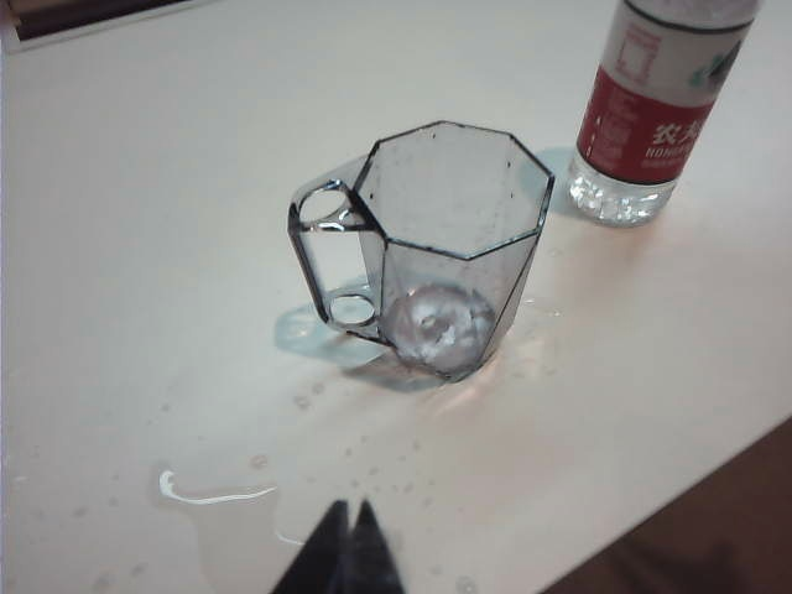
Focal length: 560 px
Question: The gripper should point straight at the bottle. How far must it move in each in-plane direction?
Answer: 5 in to the right, 1 in up

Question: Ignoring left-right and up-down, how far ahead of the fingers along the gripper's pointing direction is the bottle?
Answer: 9 in

